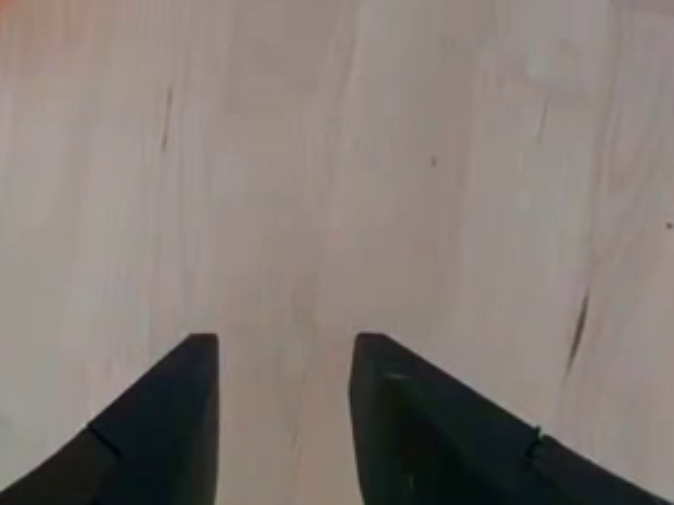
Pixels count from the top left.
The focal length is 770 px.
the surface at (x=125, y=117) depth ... 11.4 inches
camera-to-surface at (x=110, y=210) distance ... 11.3 inches
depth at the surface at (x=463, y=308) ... 11.8 inches
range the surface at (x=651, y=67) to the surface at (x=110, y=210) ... 8.4 inches
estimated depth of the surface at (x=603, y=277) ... 12.0 inches
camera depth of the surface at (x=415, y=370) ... 3.7 inches
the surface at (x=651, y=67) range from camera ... 12.3 inches
